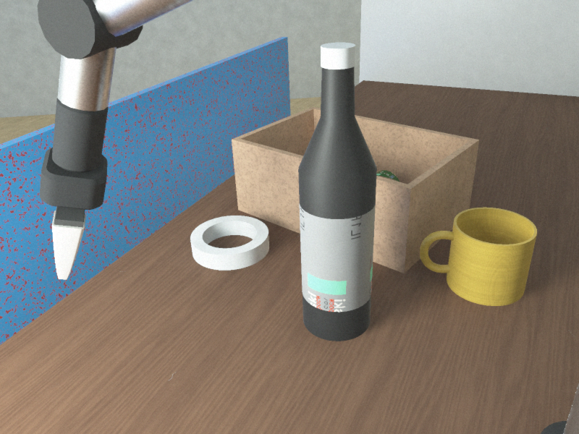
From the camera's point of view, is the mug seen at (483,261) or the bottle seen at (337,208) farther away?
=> mug
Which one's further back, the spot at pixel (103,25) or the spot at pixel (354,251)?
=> spot at pixel (354,251)
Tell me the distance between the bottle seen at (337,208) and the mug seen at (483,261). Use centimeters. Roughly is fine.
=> 21
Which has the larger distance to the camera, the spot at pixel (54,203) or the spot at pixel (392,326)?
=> spot at pixel (392,326)
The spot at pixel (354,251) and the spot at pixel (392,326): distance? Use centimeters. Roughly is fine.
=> 12
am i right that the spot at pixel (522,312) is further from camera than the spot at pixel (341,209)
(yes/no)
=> Yes.
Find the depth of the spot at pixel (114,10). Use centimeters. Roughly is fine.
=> 37
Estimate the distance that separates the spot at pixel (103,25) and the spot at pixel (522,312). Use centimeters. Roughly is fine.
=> 52
